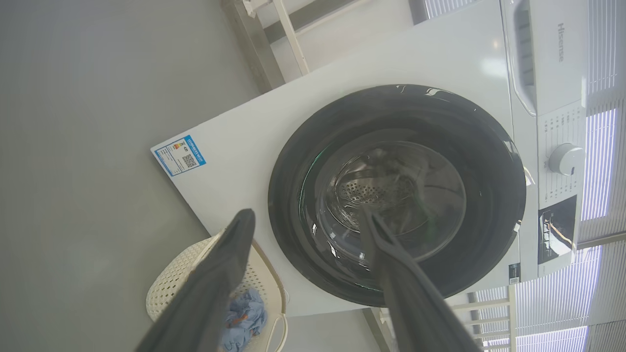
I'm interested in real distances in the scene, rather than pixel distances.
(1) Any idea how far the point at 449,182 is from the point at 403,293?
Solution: approx 47.1 cm
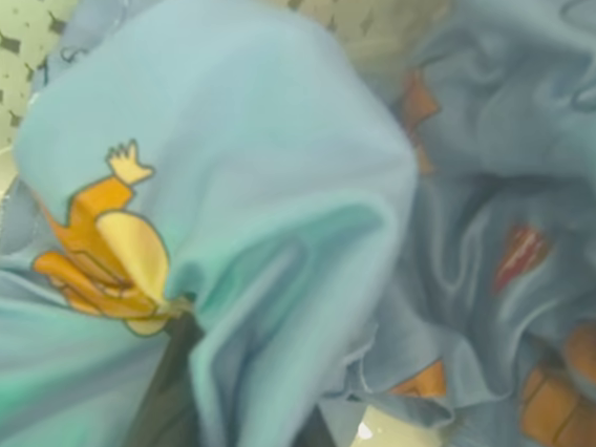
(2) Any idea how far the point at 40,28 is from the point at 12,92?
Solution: approx 2.4 cm
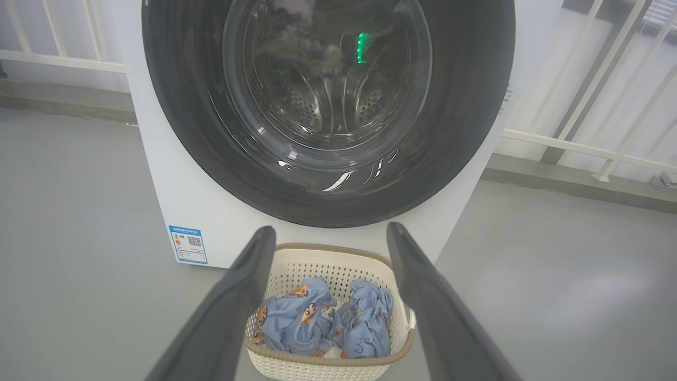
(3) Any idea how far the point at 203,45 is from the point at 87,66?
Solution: approx 138.9 cm
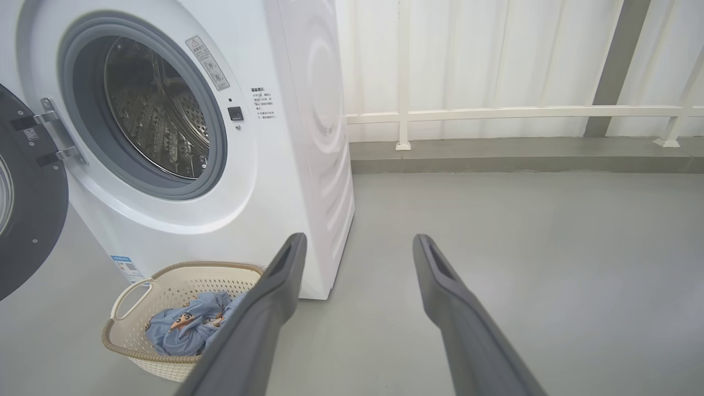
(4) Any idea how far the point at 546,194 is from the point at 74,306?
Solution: approx 162.2 cm
